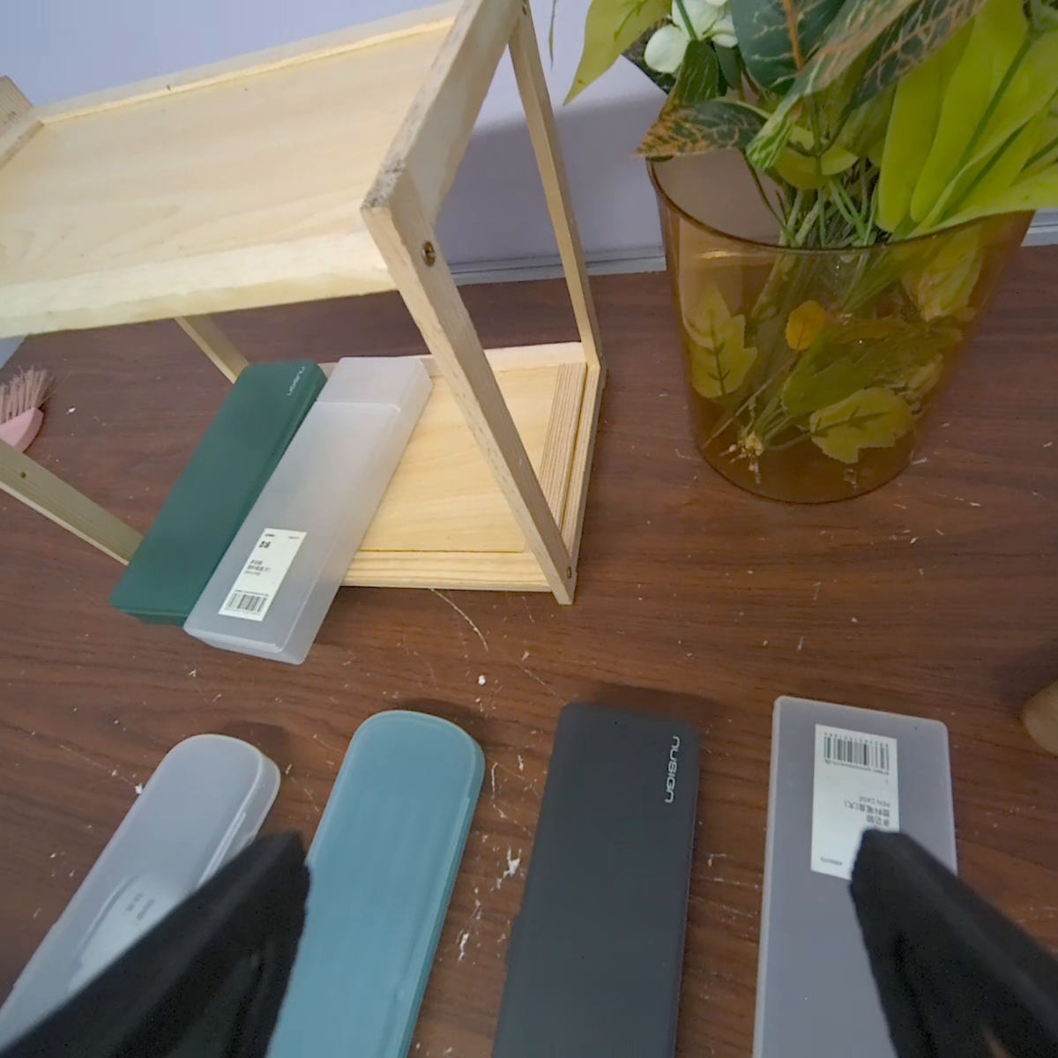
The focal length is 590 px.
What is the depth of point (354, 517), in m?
0.394
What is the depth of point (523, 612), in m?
0.361
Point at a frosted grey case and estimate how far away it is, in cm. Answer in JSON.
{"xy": [820, 1004], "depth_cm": 22.1}
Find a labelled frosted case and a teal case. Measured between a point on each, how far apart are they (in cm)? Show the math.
Labelled frosted case: at (267, 597), depth ≈ 35.7 cm
Teal case: at (384, 857), depth ≈ 29.2 cm
Gap in the image plane ≈ 14.3 cm
Depth gap = 35.7 − 29.2 = 6.5 cm
Straight-line distance = √(gap in the image plane² + depth gap²) = √(14.3² + 6.5²) = 15.7 cm
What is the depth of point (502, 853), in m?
0.294
